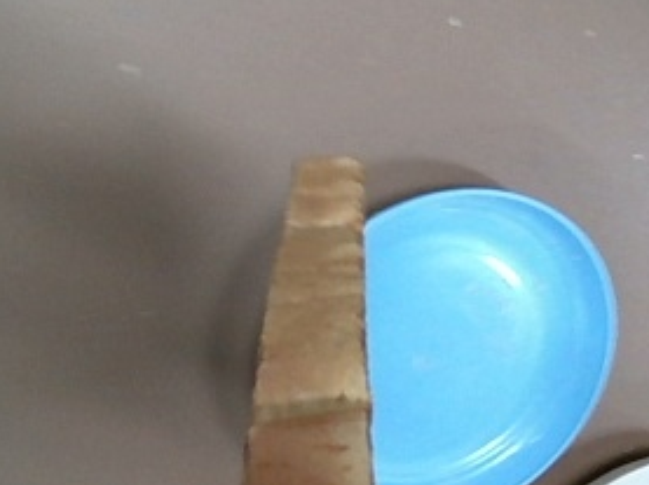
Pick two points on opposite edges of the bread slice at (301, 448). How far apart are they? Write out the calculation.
True span ≈ 1.6 cm
Endpoints: (247, 448), (369, 448)
Span in pixels = 369 - 247 = 122 px
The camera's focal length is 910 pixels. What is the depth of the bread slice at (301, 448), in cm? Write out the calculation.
Distance = focal length · true span / span in pixels = 910 · 1.6 / 122 = 11.9 cm
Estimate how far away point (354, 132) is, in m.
0.434
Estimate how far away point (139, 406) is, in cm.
45.5
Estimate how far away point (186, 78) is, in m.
0.397
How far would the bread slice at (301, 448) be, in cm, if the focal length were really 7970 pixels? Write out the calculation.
Distance = focal length · true span / span in pixels = 7970 · 1.6 / 122 = 104.5 cm
